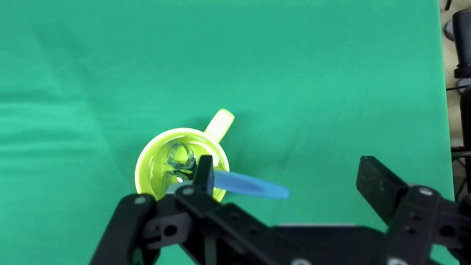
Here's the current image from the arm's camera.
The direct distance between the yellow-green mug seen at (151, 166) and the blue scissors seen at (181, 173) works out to 4 cm.
